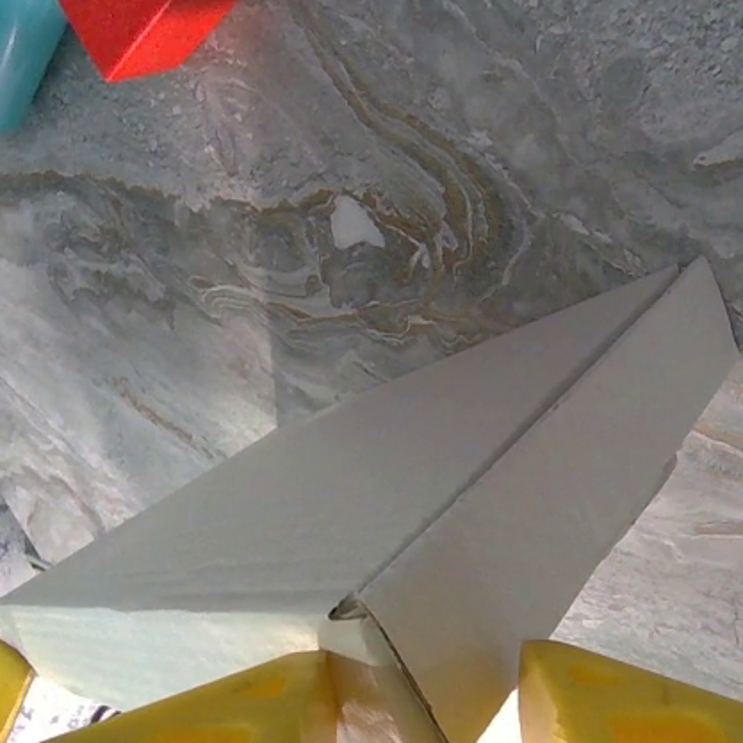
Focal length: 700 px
Q1. Looking at this image, is the small red block @ (145, 22) placed to the right or the left of the teal plastic cylinder @ (2, 57)?
A1. right

Q2. Can you tell me whether moving the gripper 8 cm forward would bring its fingertips beyond the small red block @ (145, 22)?
A2. Nope

Q3. Moving the gripper 50 cm ahead, are its fingertips carried past the teal plastic cylinder @ (2, 57)?
A3. Yep

